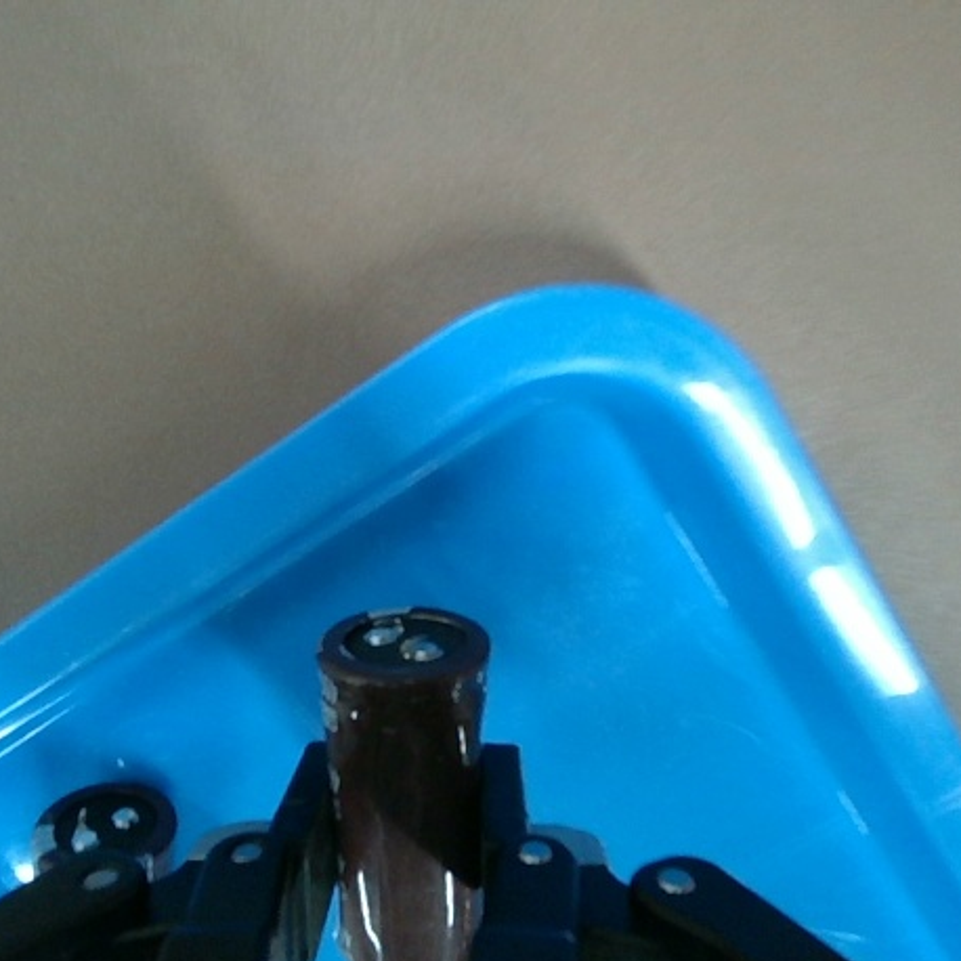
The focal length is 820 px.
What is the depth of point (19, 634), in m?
0.145
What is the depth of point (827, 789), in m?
0.188
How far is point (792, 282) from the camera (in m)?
0.151
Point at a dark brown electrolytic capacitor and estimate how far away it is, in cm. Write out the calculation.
Position in the image: (401, 672)
Opposite edges: (336, 797), (477, 797)
Size in pixels = 477 − 336 = 141 px
True size ≈ 2.4 cm
Depth = focal length × true size / size in pixels = 820 × 2.4 / 141 = 14.0 cm
